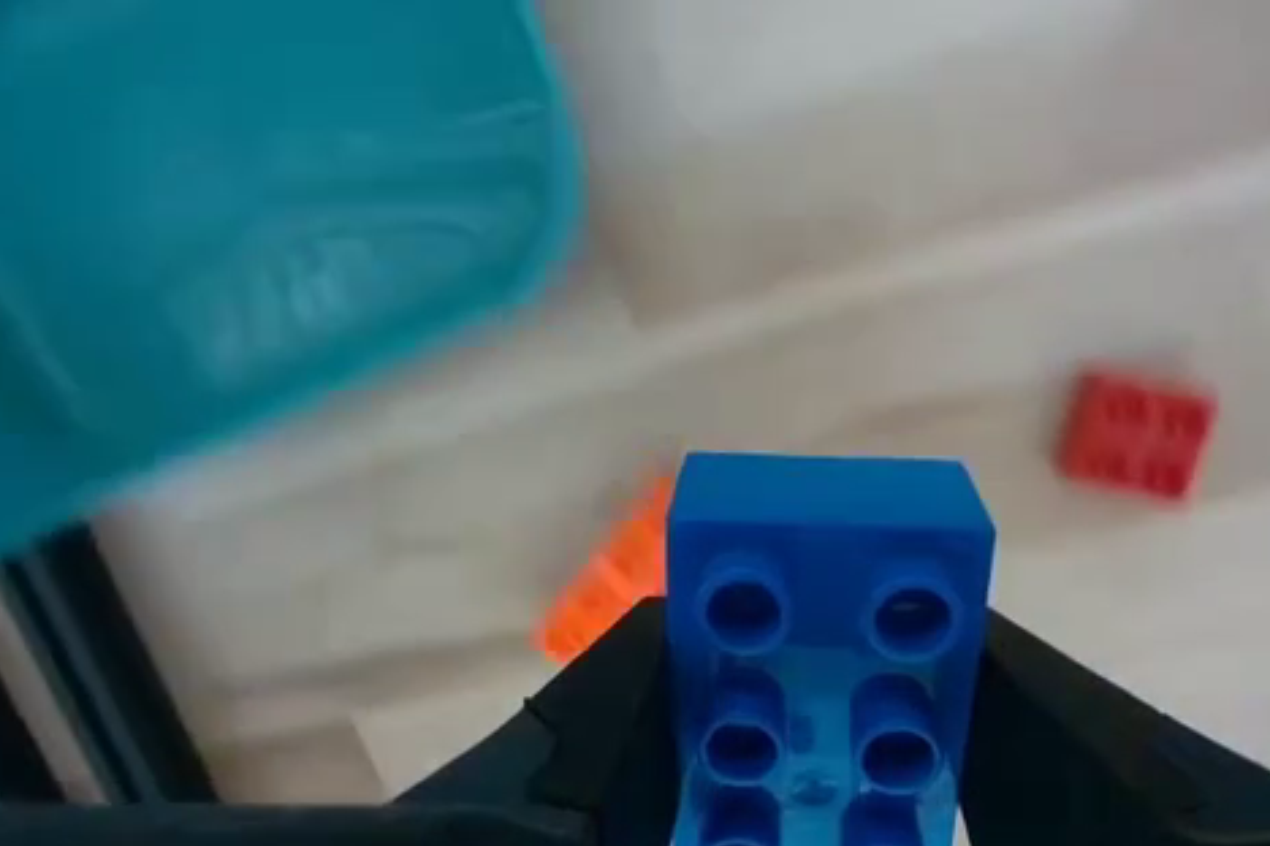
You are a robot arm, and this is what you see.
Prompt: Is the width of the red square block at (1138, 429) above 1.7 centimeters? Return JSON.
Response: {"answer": true}

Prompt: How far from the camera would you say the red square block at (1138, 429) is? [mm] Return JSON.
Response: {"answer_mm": 239}

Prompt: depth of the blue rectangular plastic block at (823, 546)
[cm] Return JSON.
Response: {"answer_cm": 8.4}

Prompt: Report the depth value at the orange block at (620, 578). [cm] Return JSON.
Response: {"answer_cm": 25.2}

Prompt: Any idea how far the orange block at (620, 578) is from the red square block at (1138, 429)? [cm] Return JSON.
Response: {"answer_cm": 14.9}

